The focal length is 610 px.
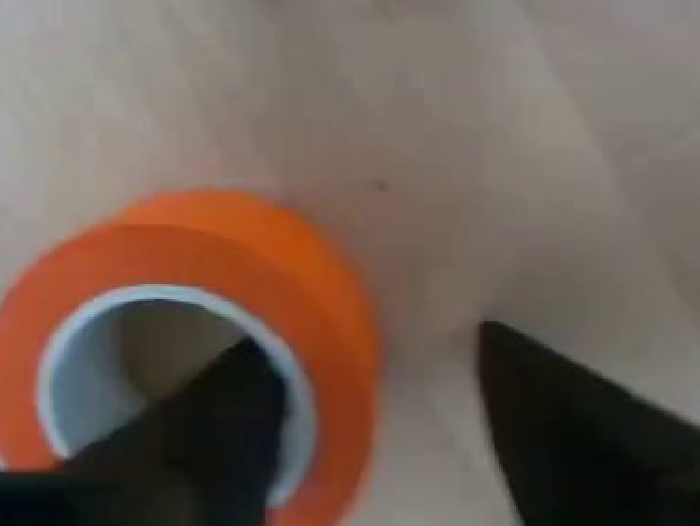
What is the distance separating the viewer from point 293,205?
103 millimetres

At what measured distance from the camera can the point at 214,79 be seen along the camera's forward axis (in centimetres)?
9.8

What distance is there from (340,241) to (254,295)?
0.026 meters

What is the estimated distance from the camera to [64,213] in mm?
107

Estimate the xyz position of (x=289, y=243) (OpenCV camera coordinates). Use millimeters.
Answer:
(-9, -3, 89)

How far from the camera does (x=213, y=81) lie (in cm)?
9.8

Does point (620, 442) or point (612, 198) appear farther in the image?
point (612, 198)

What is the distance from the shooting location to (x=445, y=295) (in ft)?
0.347

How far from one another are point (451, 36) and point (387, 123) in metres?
0.016

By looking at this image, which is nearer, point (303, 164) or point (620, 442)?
point (620, 442)

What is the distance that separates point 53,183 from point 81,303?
32 mm

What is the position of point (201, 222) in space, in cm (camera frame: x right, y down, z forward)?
(-2.0, -0.6, 8.3)

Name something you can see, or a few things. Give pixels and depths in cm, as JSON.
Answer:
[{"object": "orange tape", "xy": [184, 350], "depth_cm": 10.9}]

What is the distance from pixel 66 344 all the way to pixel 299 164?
45mm

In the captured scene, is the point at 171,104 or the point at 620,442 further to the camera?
the point at 171,104

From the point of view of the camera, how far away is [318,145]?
100 mm

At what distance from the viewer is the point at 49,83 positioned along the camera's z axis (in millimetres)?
100

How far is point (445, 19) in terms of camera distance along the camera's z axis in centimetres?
9.3
